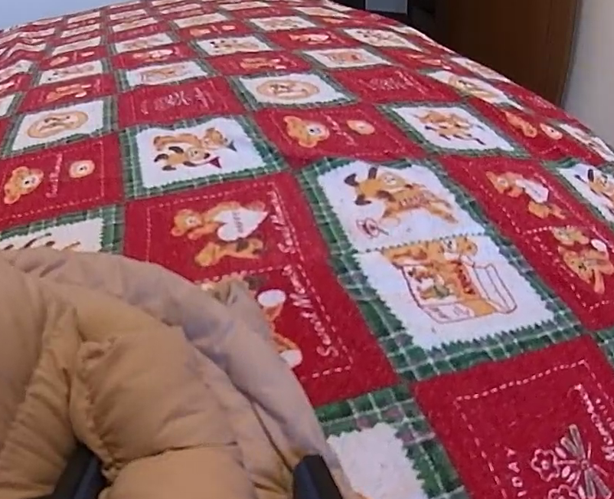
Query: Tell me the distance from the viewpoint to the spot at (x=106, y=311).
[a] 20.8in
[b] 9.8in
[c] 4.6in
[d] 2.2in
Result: c
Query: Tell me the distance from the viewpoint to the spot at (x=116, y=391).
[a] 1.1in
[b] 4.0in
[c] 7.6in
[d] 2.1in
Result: b
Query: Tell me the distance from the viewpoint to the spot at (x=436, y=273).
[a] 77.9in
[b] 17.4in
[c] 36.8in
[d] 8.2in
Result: d
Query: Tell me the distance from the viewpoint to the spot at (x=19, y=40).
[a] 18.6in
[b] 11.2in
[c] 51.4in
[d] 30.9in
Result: d
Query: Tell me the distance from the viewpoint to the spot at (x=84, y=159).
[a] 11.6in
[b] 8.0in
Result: a
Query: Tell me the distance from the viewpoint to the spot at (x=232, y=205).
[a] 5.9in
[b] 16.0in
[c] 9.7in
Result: c
